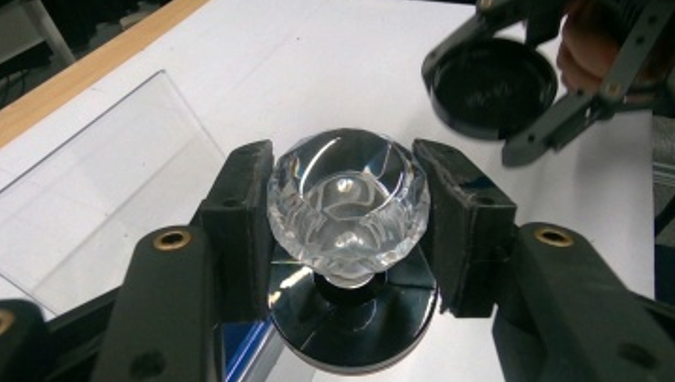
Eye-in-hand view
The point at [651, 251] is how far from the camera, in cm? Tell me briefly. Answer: Measured from the camera, the point at [651, 251] is 24.8 centimeters away.
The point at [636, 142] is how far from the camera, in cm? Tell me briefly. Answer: Measured from the camera, the point at [636, 142] is 31.1 centimeters away.
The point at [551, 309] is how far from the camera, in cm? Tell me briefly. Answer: Measured from the camera, the point at [551, 309] is 6.1 centimeters away.
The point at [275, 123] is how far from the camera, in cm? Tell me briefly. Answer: Measured from the camera, the point at [275, 123] is 35.3 centimeters away.
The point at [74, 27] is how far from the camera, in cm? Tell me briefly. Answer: Measured from the camera, the point at [74, 27] is 188.4 centimeters away.
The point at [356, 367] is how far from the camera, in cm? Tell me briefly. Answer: Measured from the camera, the point at [356, 367] is 10.3 centimeters away.
